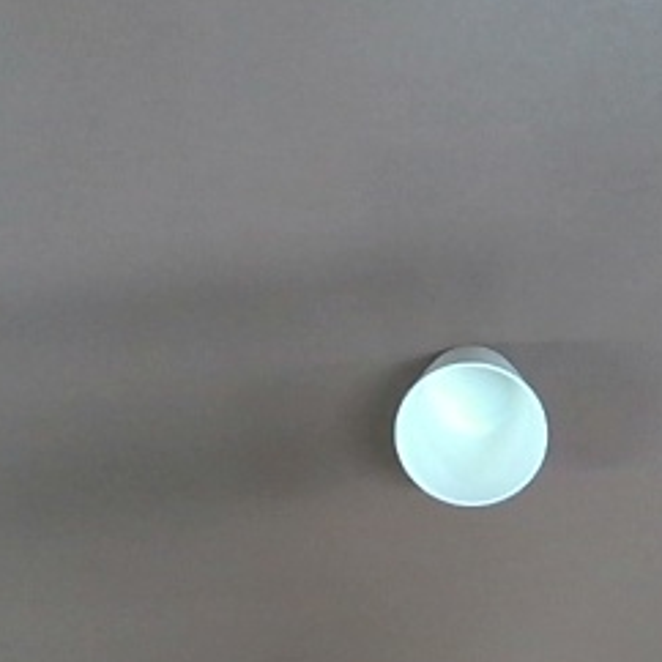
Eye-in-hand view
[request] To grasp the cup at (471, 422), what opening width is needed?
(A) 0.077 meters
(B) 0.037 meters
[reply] A
